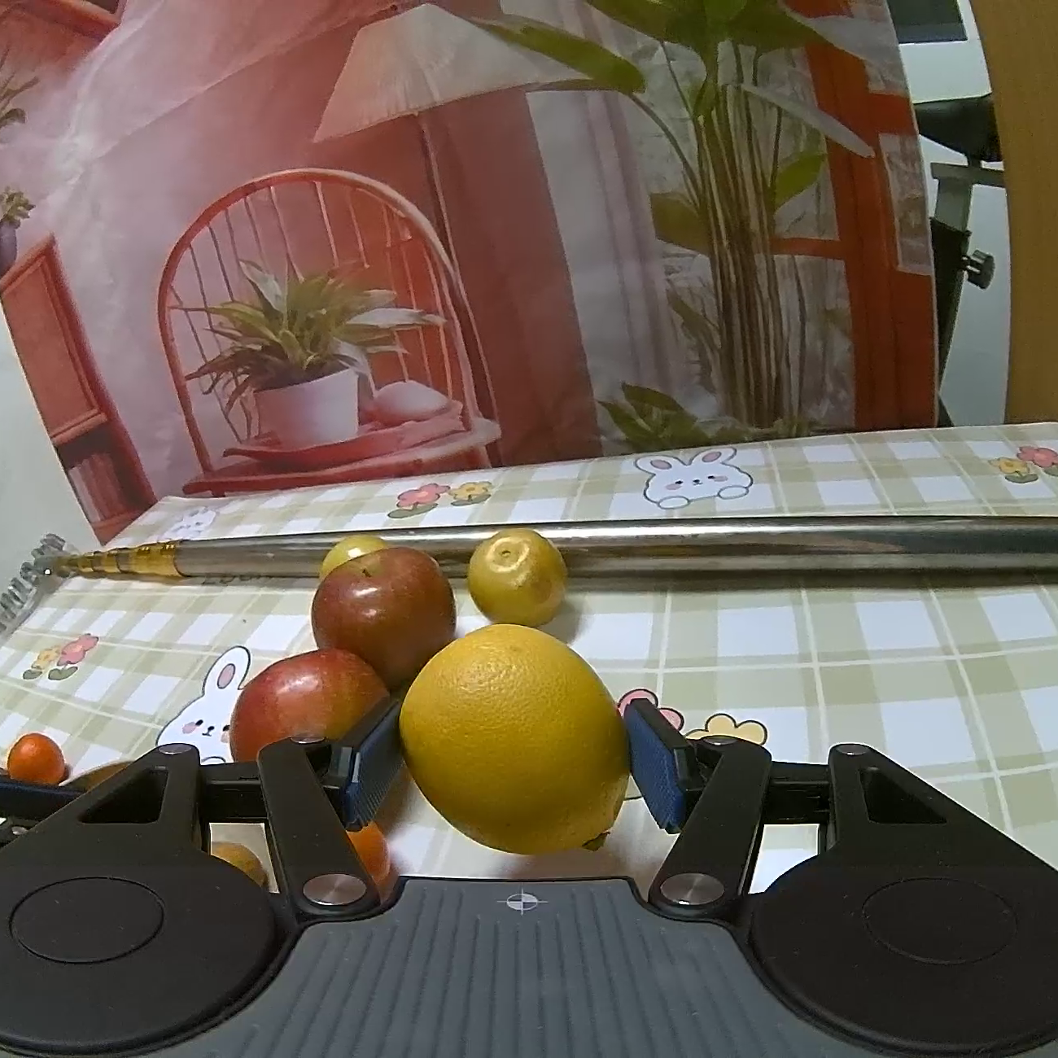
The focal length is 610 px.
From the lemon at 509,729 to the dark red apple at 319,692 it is 11.0 centimeters.
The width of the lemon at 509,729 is 4.6 centimeters.
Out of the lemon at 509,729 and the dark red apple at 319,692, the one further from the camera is the dark red apple.
